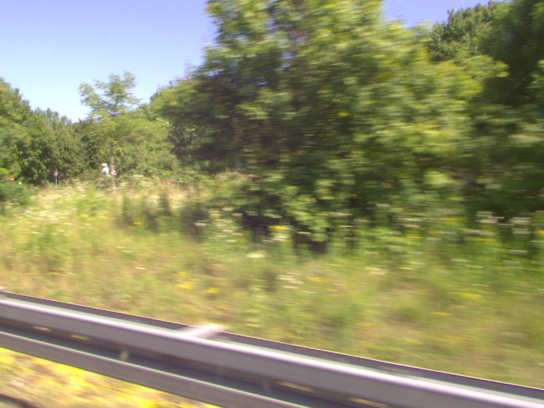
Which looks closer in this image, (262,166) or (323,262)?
(323,262)

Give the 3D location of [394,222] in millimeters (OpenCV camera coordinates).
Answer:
(1583, 231, 6772)

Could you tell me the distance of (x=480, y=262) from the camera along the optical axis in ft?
19.0

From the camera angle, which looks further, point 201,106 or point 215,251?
point 201,106

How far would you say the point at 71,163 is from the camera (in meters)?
66.5

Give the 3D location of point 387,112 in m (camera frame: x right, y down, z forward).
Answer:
(1.41, -1.10, 6.34)

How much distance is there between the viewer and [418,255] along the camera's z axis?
17.9 feet

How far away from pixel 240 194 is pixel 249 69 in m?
1.74

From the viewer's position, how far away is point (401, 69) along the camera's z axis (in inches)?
256

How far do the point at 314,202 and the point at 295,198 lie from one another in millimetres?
360

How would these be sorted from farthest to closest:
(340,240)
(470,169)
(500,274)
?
(470,169), (340,240), (500,274)

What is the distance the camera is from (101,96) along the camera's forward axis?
18.1m

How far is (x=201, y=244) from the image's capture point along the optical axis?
6.92 meters

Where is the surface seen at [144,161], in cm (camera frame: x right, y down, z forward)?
(-810, -261, 3025)

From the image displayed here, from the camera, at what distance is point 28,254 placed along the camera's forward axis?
7.29m

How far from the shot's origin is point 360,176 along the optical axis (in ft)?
22.2

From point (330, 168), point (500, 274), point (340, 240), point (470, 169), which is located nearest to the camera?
point (500, 274)

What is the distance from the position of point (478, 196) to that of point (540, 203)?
1.56m

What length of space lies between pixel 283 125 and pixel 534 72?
59.2ft

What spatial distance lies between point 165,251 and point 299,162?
231 centimetres

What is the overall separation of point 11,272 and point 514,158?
22.5 feet

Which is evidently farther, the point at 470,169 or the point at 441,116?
the point at 470,169

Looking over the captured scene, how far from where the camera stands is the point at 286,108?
7207 mm
